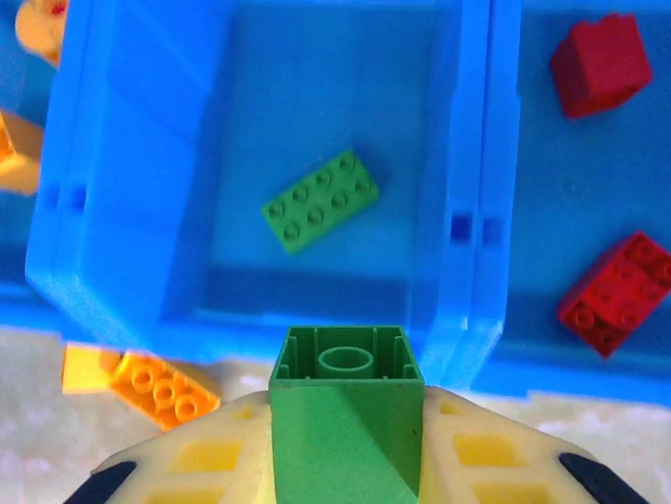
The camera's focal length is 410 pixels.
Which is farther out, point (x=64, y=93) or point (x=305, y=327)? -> point (x=64, y=93)
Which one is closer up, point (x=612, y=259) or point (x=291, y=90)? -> point (x=612, y=259)
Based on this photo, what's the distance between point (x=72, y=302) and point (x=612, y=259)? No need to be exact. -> 26 centimeters
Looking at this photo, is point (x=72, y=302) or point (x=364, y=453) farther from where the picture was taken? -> point (x=72, y=302)
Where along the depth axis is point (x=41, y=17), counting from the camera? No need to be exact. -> 25 centimeters
